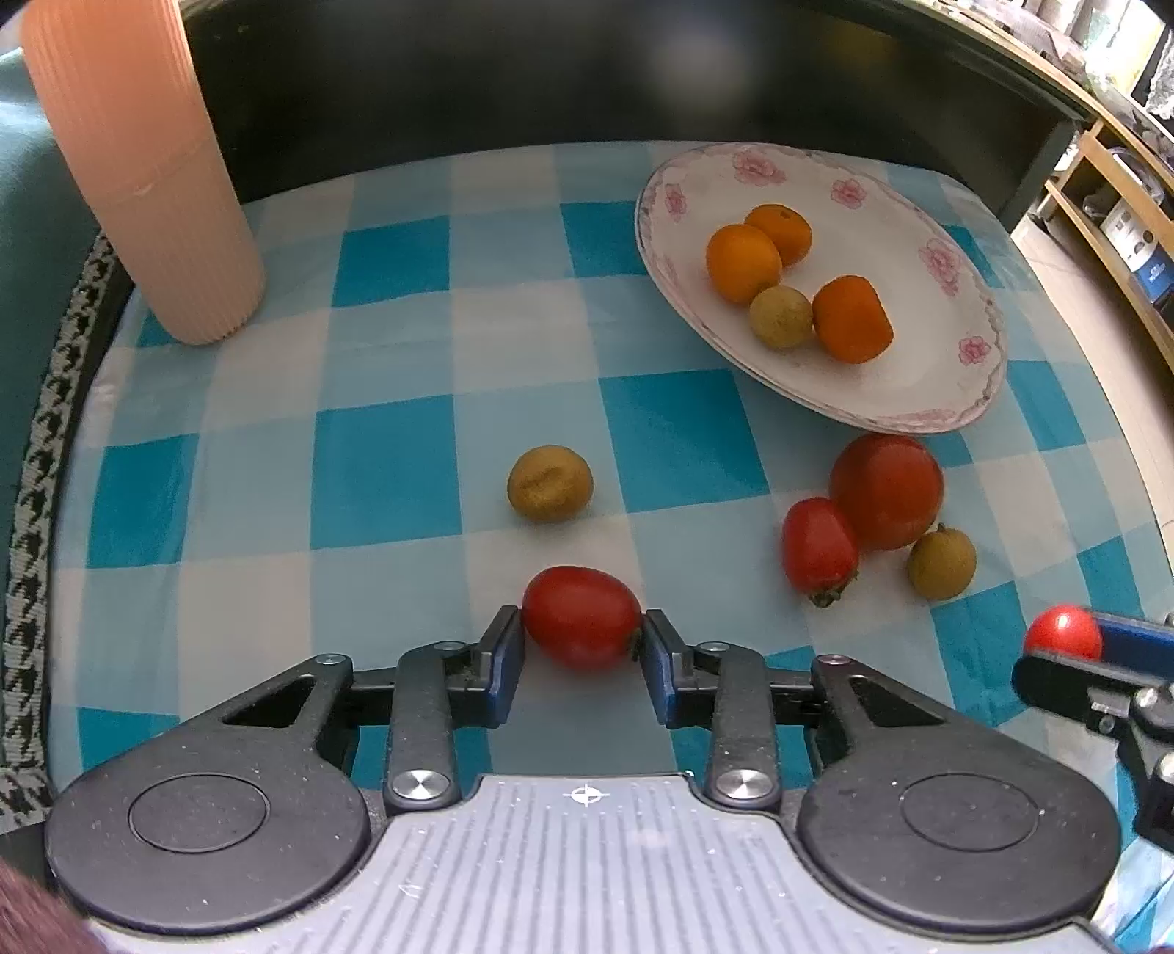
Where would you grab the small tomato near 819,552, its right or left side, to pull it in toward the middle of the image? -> Left.
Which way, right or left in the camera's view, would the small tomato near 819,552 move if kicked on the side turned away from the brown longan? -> Left.
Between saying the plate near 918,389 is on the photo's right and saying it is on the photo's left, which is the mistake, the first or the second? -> The second.
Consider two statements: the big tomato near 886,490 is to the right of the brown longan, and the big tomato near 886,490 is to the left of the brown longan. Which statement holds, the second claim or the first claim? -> The first claim.
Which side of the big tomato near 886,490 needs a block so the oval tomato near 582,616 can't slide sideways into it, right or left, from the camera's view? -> Left.
